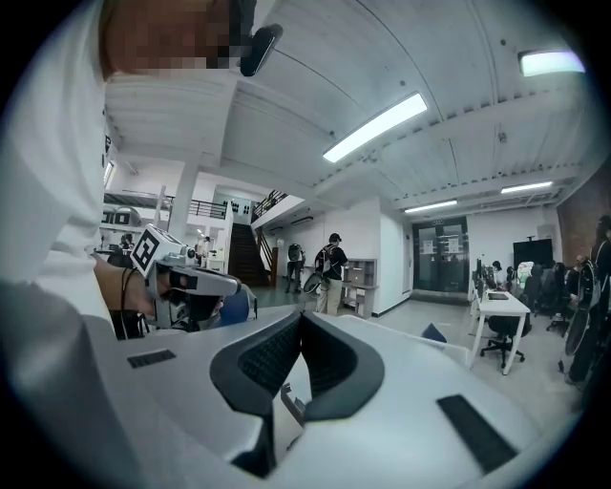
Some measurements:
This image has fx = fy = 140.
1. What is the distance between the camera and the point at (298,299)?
328 cm
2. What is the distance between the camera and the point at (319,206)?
438 cm
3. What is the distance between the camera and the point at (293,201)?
386 cm
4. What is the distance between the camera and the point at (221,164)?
212 cm
